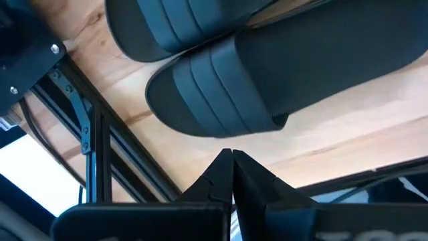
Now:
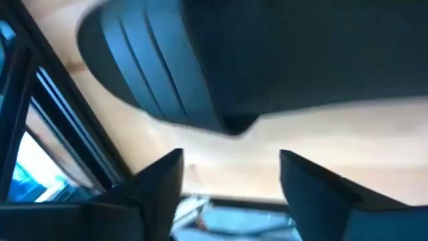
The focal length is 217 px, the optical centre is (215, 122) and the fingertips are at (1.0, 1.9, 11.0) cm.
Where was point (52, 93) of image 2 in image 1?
[121, 147]
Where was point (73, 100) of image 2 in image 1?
[136, 145]
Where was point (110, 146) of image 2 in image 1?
[163, 174]
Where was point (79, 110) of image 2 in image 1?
[140, 152]
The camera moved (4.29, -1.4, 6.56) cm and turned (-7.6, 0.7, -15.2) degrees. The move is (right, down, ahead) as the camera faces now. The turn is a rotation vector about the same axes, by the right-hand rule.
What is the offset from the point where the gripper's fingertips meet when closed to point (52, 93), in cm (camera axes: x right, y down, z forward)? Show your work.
In image 1: (121, 147)
Lens distortion: small
Without the rotation = (121, 147) rotated by (7.6, -0.7, 15.2) degrees = (118, 93)
Shift in x = 118 - 52 = 66 px
Pixels from centre = 118 - 215 = -97 px
Depth = (focal length · move right - pixels from centre · move ahead) / shift = (217 · 4.29 - (-97) · 6.56) / 66 = (930.93 - (-636.32)) / 66 = 1567.25 / 66 = 23.7 cm
Right of the camera ≈ -18.0 cm
Down from the camera ≈ -3.2 cm
Offset = (right, down, depth) - fingertips = (-18.0, -3.2, 23.7) - (1.0, 1.9, 11.0) = (-19.0, -5.1, 12.7) cm
Would closing now pinch that exact spot? no
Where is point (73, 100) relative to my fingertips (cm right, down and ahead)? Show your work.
In image 1: (136, 145)
Lens distortion: small
Without the rotation = (136, 145) rotated by (7.6, -0.7, 15.2) degrees = (133, 95)
Shift in x = 133 - 73 = 60 px
Pixels from centre = 133 - 215 = -82 px
Depth = (focal length · move right - pixels from centre · move ahead) / shift = (217 · 4.29 - (-82) · 6.56) / 60 = (930.93 - (-537.92)) / 60 = 1468.85 / 60 = 24.5 cm
Right of the camera ≈ -16.2 cm
Down from the camera ≈ -2.6 cm
Offset = (right, down, depth) - fingertips = (-16.2, -2.6, 24.5) - (1.0, 1.9, 11.0) = (-17.2, -4.5, 13.5) cm
Would closing now pinch that exact spot? no
